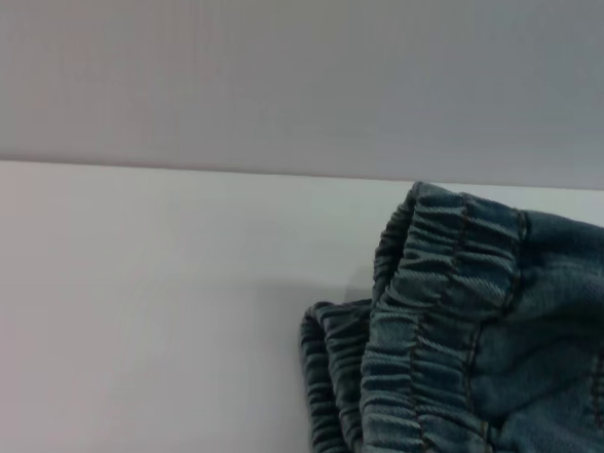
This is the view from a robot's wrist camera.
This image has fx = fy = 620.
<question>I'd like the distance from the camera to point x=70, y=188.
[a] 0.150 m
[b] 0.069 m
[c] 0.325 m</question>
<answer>c</answer>
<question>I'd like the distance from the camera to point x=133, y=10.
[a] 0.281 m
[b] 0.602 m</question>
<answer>a</answer>
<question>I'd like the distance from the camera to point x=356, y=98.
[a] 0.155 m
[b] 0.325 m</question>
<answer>b</answer>
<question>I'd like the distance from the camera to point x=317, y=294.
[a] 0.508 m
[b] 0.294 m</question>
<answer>b</answer>
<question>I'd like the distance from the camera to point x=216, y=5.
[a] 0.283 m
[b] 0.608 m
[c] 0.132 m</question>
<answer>a</answer>
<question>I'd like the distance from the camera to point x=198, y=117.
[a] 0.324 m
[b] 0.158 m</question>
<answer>a</answer>
